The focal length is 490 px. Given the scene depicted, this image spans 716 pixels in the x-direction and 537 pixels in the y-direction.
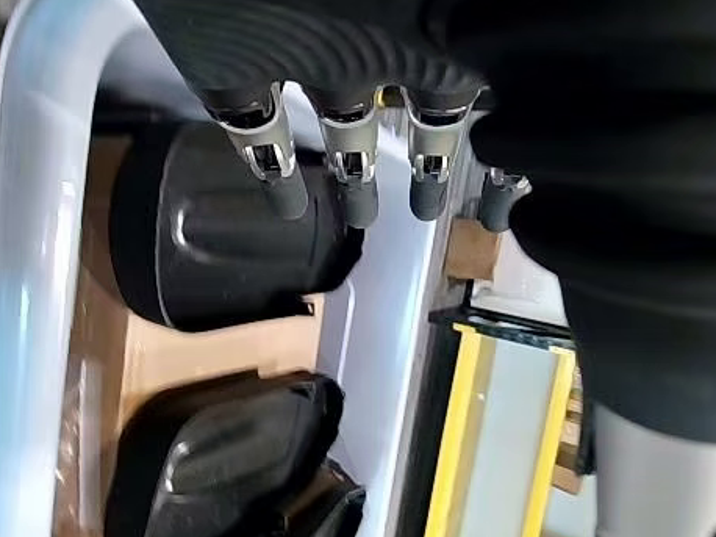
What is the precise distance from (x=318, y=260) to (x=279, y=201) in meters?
0.270

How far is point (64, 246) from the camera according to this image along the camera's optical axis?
0.193 m

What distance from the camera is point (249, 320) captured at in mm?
382

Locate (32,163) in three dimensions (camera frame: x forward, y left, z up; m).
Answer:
(0.183, 0.114, 0.036)

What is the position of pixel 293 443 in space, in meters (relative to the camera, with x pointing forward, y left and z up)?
(0.453, 0.061, -0.166)

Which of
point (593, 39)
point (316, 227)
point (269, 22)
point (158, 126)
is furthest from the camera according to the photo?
point (316, 227)

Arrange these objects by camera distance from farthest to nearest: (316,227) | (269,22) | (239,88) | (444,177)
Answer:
(316,227), (444,177), (239,88), (269,22)

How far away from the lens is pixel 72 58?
0.183 m

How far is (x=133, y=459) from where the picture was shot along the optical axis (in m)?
0.327

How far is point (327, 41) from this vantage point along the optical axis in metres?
0.084

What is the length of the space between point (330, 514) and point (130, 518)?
0.646 ft

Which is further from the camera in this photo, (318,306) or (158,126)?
(318,306)

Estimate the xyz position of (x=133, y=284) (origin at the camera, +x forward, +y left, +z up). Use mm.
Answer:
(294, 130, -10)

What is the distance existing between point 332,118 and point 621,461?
0.365 feet

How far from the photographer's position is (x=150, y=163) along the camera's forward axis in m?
0.285

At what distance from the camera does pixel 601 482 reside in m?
0.070

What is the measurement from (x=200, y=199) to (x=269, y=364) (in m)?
0.182

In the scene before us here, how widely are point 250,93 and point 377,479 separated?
476 mm

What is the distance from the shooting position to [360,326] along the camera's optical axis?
51.5 cm

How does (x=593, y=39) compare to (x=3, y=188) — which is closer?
(x=593, y=39)

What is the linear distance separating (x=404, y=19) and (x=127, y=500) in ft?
1.154

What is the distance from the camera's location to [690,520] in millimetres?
59

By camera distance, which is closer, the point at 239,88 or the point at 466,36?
the point at 466,36
